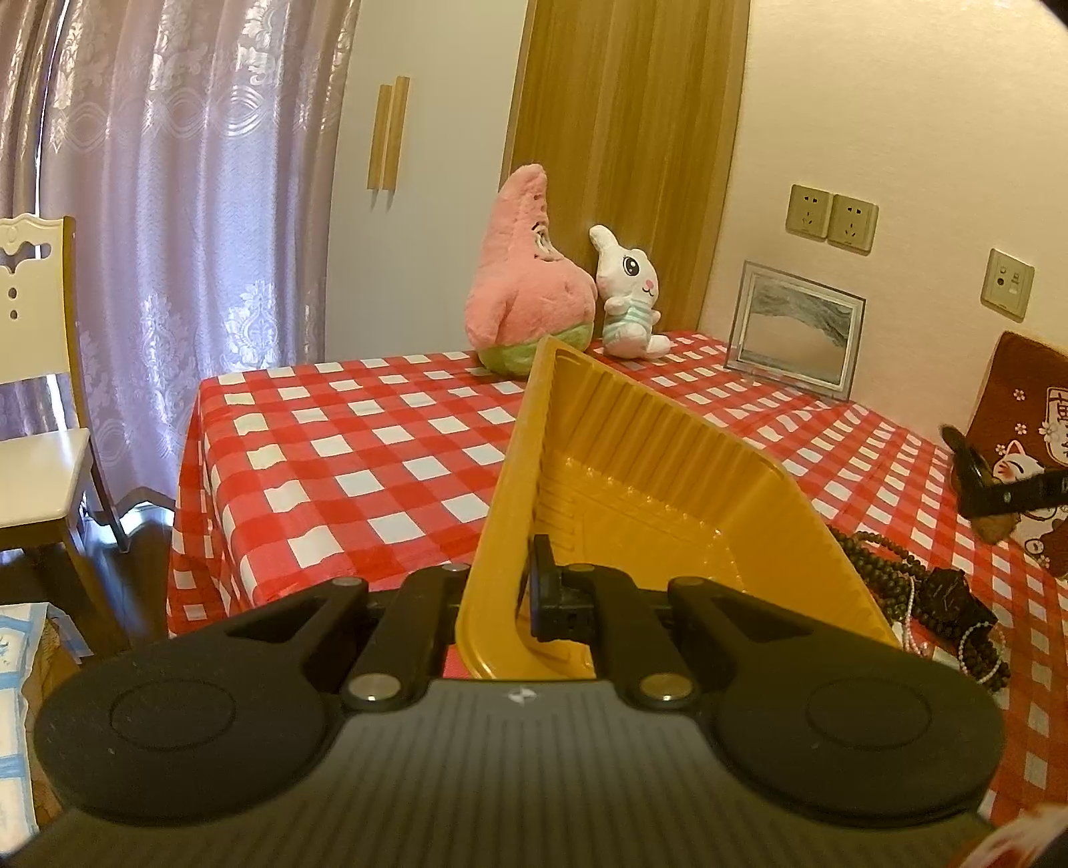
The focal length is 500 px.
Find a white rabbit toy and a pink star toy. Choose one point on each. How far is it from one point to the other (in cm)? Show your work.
White rabbit toy: pixel (627, 302), depth ≈ 64.6 cm
Pink star toy: pixel (527, 281), depth ≈ 51.3 cm
Offset in the image plane ≈ 13.6 cm
Depth offset = 64.6 - 51.3 = 13.3 cm
Straight-line distance = sqrt(offset in the image plane^2 + depth offset^2) = sqrt(13.6^2 + 13.3^2) = 19.0 cm
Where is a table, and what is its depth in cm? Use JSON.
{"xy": [346, 462], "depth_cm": 35.1}
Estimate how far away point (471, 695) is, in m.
0.056
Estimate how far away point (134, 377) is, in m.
1.019
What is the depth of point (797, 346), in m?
0.682
